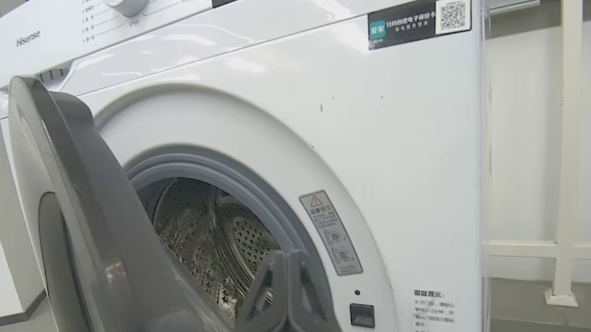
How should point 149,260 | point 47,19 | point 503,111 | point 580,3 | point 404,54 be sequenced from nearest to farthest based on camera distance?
point 149,260 < point 404,54 < point 47,19 < point 580,3 < point 503,111

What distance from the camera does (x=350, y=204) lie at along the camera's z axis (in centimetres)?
30.8

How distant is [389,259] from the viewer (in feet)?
0.939

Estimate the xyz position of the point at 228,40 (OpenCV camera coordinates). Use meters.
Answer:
(-0.058, -0.108, 0.334)

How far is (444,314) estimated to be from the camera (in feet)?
0.903

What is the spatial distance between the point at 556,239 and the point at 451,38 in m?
0.857

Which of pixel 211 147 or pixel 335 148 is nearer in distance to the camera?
pixel 335 148

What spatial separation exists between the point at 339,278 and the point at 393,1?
0.219 meters

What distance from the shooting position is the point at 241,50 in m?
0.328

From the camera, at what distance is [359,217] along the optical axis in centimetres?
30.6

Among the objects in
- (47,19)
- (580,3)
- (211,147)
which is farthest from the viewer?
(580,3)

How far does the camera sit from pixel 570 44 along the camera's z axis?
81.4 centimetres

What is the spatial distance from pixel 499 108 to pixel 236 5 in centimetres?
81.6

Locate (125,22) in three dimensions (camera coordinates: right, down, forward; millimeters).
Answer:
(-174, -146, 389)

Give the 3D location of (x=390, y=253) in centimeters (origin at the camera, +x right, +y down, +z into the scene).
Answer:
(7.2, 6.6, 28.5)

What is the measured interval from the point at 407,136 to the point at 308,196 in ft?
0.320

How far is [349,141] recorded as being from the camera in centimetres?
28.9

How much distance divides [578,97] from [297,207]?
2.600 feet

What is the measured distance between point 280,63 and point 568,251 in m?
0.917

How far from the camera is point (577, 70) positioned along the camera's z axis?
0.817m

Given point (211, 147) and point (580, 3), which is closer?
point (211, 147)

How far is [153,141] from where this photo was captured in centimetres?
38.7
